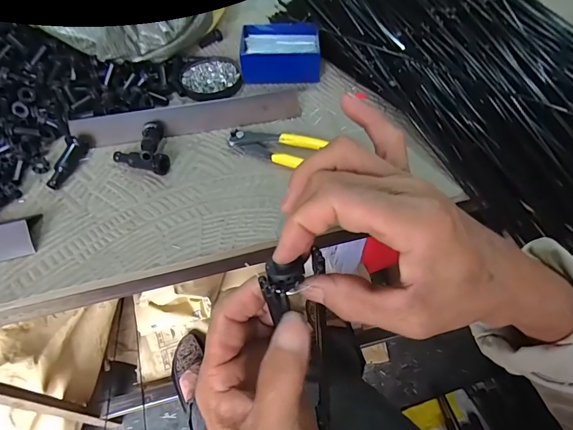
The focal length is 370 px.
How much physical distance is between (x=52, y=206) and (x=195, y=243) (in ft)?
0.572

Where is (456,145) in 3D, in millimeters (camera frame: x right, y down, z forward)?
(193, -79, 424)

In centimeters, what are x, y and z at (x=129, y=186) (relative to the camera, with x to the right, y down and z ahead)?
(-18.1, -3.3, 42.9)

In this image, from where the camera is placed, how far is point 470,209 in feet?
1.350

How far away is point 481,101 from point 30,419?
982 millimetres

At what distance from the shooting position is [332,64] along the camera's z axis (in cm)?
56.1

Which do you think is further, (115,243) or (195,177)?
(195,177)

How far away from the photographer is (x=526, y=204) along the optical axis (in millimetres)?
385

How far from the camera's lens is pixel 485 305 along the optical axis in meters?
0.168

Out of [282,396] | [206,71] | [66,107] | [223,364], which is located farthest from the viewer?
[206,71]

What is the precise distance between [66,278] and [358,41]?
45.7 centimetres

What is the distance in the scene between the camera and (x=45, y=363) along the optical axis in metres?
0.732

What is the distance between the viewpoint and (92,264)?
0.371m

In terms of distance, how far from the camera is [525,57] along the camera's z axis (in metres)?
0.432

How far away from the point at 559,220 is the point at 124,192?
45.4 centimetres

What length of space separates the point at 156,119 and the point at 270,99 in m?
0.146

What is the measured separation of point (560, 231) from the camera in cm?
36.1

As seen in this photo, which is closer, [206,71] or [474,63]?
[474,63]

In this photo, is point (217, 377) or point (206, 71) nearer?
point (217, 377)

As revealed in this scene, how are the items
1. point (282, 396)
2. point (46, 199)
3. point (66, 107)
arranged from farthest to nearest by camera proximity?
point (66, 107)
point (46, 199)
point (282, 396)

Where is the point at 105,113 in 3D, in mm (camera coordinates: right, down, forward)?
(-234, -131, 484)

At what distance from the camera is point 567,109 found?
1.260ft

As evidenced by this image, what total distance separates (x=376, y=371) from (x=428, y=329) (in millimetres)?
999
